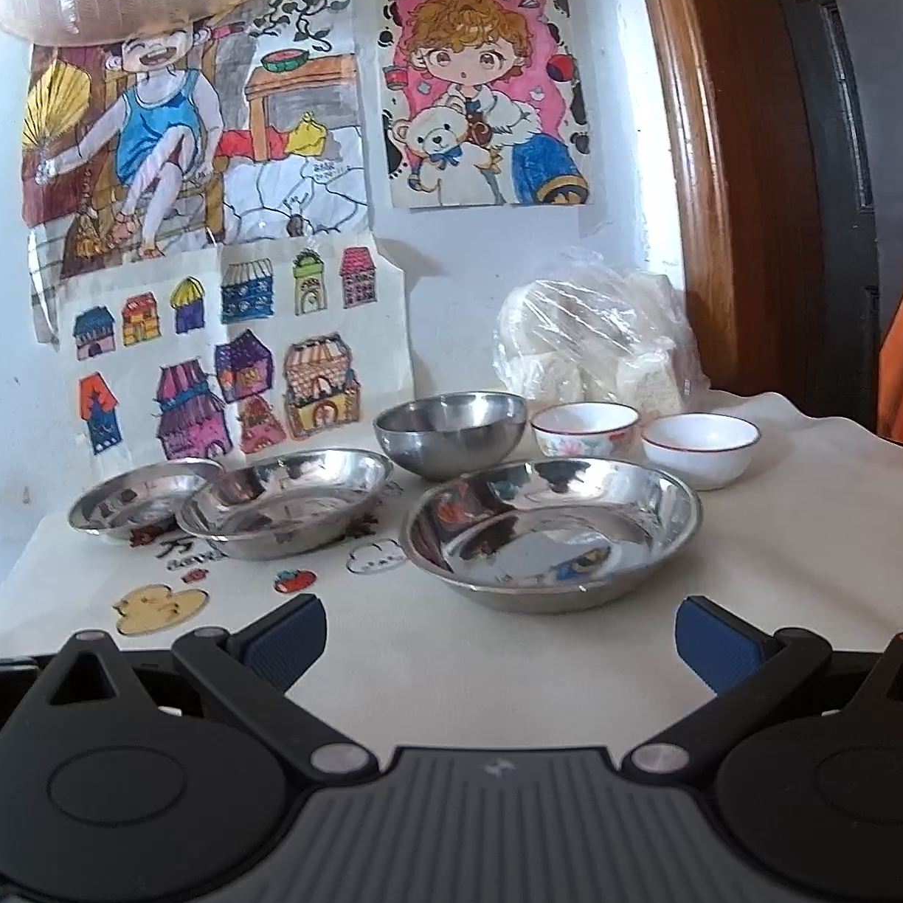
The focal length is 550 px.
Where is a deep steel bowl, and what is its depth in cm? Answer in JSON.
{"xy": [549, 535], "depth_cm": 31.6}
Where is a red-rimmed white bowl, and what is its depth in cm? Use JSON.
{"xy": [603, 439], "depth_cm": 39.4}
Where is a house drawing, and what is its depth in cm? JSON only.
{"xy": [94, 326], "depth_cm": 41.8}
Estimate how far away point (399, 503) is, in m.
0.405
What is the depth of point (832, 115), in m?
0.534
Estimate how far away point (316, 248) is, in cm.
50.2
